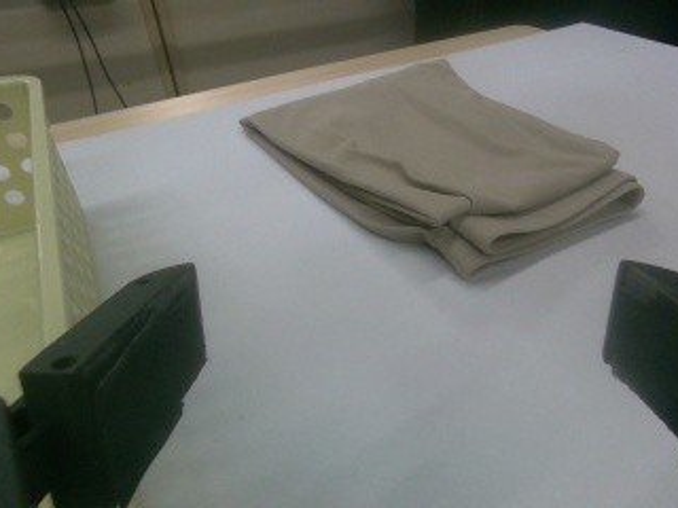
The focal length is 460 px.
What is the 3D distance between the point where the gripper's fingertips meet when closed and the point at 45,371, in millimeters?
74

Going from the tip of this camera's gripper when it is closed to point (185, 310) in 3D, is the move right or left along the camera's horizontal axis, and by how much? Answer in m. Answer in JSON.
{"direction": "left", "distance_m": 0.043}

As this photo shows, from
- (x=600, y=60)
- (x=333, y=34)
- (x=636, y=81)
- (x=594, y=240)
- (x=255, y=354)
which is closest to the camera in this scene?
(x=255, y=354)

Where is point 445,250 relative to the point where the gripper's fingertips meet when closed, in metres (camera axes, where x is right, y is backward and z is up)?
(0.041, -0.123, 0.009)

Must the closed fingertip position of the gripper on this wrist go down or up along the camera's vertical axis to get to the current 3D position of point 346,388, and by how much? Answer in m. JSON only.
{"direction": "down", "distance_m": 0.048}

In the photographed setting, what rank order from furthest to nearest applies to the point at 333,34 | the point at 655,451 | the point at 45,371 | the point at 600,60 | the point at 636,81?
the point at 333,34 > the point at 600,60 > the point at 636,81 > the point at 655,451 > the point at 45,371

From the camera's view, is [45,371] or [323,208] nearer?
[45,371]

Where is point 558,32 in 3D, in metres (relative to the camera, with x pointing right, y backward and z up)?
(0.273, -0.558, 0.276)

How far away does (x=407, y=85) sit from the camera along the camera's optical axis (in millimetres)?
382

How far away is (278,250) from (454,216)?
0.322ft

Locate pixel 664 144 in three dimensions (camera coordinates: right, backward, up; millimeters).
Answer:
(247, -336, 83)

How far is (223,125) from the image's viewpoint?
0.383 m

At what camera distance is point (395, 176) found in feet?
0.924

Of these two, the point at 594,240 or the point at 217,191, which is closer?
the point at 594,240

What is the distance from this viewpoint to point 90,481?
64 mm

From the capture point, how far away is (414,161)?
0.306 metres

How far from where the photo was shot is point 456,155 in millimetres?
310

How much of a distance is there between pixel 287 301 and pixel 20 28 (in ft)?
4.214

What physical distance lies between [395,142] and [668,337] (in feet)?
0.886

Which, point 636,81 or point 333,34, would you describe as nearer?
point 636,81

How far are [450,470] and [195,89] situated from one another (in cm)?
152.5

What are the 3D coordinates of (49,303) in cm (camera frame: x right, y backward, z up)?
(-6.6, -10.7, -1.1)

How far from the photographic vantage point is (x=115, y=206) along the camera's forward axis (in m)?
0.301

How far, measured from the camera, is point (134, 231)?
0.920 feet

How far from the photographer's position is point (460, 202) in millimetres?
232

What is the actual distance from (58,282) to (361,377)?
0.119m
